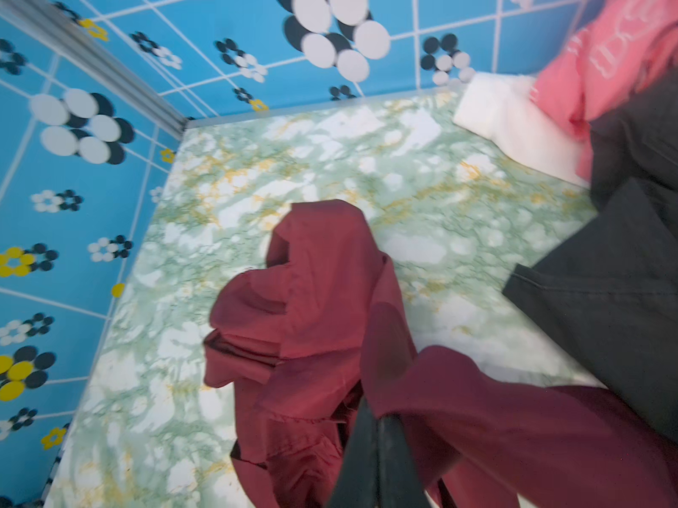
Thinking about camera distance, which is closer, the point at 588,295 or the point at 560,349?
the point at 588,295

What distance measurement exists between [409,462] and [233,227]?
470 millimetres

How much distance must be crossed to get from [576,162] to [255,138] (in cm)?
49.5

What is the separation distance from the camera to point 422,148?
1.304 ft

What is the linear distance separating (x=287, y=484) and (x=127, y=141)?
2.259 ft

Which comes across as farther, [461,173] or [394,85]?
[394,85]

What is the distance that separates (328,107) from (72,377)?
677mm

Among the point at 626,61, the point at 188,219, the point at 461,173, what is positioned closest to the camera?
the point at 626,61

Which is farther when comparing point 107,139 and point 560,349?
point 107,139

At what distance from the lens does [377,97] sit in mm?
456

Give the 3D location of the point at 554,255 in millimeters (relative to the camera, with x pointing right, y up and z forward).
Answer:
(222, -1, 271)

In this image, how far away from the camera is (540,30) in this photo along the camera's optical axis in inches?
13.84

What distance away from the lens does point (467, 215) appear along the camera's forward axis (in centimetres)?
34.7

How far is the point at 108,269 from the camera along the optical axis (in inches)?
25.37

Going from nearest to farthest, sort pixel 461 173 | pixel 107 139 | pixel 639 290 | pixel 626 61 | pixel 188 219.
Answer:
pixel 639 290
pixel 626 61
pixel 461 173
pixel 188 219
pixel 107 139

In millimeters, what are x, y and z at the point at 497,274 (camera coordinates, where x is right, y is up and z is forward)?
(186, -22, 316)

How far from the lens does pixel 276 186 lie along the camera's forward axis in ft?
1.567

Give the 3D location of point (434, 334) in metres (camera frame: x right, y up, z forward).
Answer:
(0.113, -0.088, 0.325)

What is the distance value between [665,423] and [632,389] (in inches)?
1.03

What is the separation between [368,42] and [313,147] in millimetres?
166

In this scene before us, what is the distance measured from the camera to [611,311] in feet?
0.699

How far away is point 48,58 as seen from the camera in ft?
1.735

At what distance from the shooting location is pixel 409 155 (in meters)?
0.402
